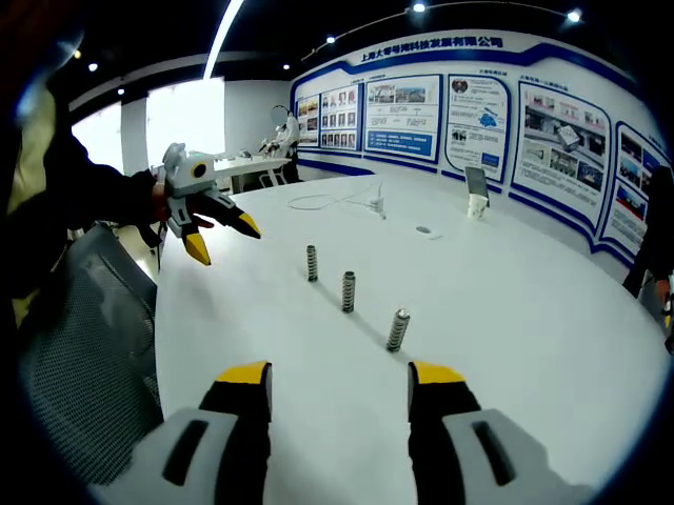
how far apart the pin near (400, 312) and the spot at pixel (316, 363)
10.1 cm
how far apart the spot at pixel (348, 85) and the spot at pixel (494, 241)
325.4 cm
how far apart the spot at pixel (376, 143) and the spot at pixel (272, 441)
300.9 cm
